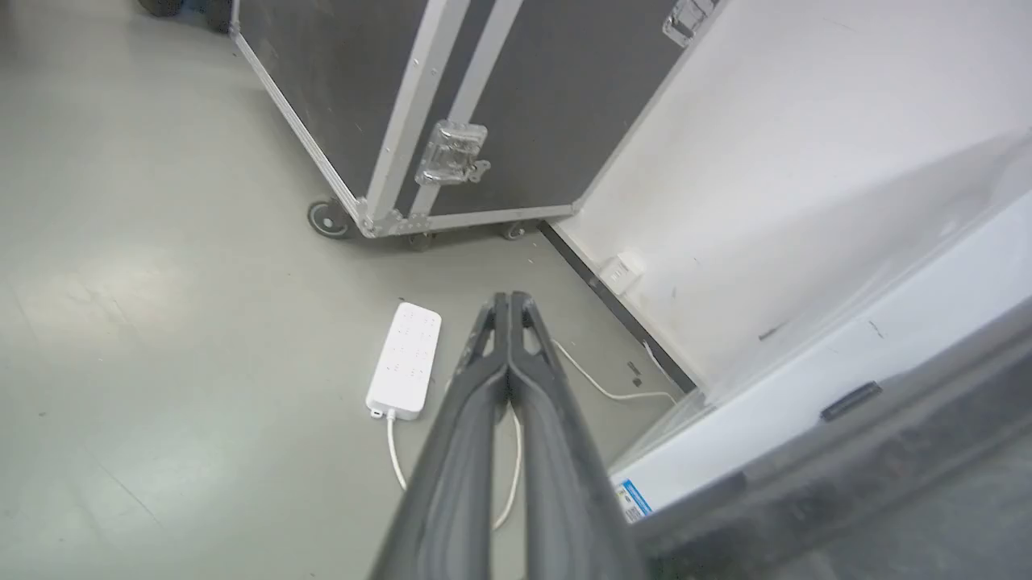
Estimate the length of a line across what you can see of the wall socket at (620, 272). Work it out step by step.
True size ≈ 12.5 cm
Opposite edges: (607, 286), (636, 257)
Size in pixels = √((636 - 607)² + (286 - 257)²) = 41 px
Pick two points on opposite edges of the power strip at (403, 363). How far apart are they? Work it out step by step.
True size ≈ 9.6 cm
Opposite edges: (379, 356), (430, 372)
Size in pixels = √((430 - 379)² + (372 - 356)²) = 53 px
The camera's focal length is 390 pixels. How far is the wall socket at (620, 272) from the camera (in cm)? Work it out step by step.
Depth = focal length · true size / size in pixels = 390 · 12.5 / 41 = 118.9 cm
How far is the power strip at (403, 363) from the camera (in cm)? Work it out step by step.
Depth = focal length · true size / size in pixels = 390 · 9.6 / 53 = 70.6 cm
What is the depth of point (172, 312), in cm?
62.3
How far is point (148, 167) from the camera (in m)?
0.81
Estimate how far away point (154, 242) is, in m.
0.69
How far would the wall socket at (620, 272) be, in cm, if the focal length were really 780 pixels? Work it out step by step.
Depth = focal length · true size / size in pixels = 780 · 12.5 / 41 = 237.8 cm
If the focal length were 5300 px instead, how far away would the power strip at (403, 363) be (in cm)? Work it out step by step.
Depth = focal length · true size / size in pixels = 5300 · 9.6 / 53 = 960.0 cm
